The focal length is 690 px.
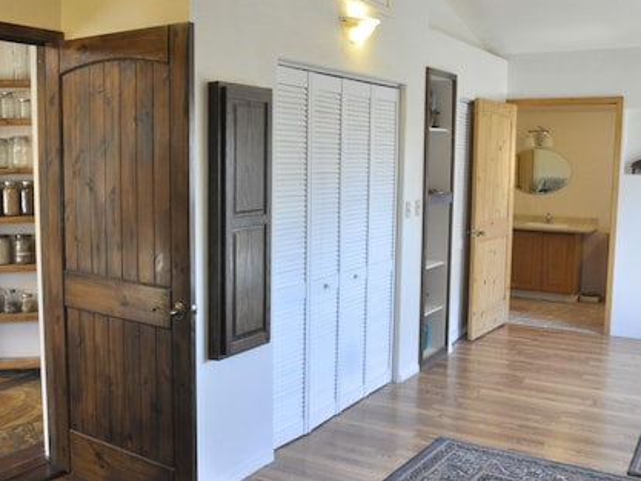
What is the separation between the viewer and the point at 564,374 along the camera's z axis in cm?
521

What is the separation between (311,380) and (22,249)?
2.33 m

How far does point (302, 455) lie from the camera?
3640 mm

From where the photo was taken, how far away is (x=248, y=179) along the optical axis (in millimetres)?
3139

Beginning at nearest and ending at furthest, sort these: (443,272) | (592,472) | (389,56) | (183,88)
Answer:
(183,88) < (592,472) < (389,56) < (443,272)

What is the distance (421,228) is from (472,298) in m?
1.19

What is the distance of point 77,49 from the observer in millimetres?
3088

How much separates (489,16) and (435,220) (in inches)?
72.6

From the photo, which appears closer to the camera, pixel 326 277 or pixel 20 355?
pixel 326 277

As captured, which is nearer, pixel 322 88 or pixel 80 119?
pixel 80 119

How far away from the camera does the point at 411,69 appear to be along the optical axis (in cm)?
473

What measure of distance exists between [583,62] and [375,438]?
4.18 meters

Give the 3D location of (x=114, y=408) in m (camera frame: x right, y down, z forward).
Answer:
(-0.96, 0.78, 3.16)

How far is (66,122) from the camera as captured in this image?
3.17m

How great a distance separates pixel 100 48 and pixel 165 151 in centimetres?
61

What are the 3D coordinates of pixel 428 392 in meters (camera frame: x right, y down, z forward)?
(0.72, 1.03, 4.71)

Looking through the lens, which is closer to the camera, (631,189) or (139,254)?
(139,254)

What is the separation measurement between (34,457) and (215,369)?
1238mm

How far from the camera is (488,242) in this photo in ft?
20.1

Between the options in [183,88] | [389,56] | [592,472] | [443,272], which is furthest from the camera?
[443,272]

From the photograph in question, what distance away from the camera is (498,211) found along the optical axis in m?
6.31

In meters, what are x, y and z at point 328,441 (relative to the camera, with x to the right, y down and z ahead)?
(0.04, 1.12, 3.83)

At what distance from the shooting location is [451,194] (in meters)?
5.50
